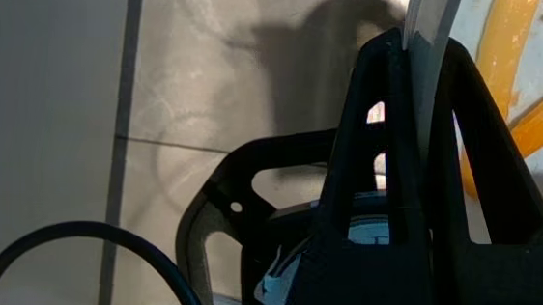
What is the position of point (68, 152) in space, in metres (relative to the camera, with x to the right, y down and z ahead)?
(-0.172, -0.001, 0.576)

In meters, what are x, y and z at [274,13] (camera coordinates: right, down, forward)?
(0.006, -0.162, 0.727)

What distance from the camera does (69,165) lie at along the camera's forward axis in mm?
581

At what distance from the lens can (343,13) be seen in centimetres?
71.6

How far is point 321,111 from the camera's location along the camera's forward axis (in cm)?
74.4

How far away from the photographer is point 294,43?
0.731 metres

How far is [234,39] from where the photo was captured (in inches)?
29.12

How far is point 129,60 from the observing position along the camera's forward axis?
762 mm

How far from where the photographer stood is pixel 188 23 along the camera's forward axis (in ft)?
2.437

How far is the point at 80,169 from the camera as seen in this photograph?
0.614 metres

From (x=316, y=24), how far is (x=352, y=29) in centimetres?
4.2

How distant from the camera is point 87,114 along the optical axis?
606mm

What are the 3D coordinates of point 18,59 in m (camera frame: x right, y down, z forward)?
(-0.171, -0.065, 0.454)

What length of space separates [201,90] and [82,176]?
19.4 cm

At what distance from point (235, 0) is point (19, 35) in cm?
32.2
